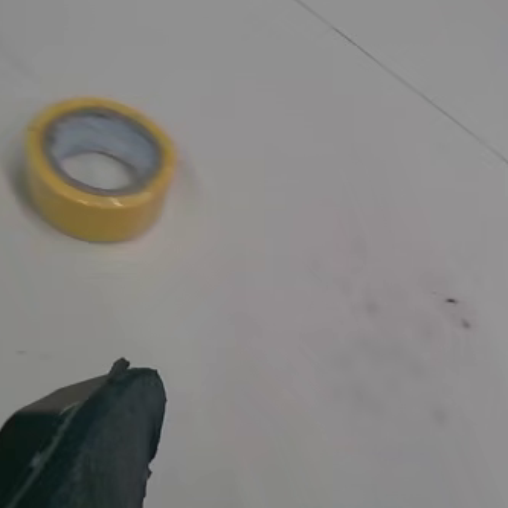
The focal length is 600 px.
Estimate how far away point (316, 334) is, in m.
0.217
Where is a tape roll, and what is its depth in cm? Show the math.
Position in the image: (77, 127)
Endpoints: (28, 169), (173, 169)
Size in pixels = 173 - 28 = 145 px
True size ≈ 4.3 cm
Distance = focal length * true size / size in pixels = 600 * 4.3 / 145 = 17.8 cm
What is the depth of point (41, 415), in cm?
7.1
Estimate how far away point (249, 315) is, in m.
0.207
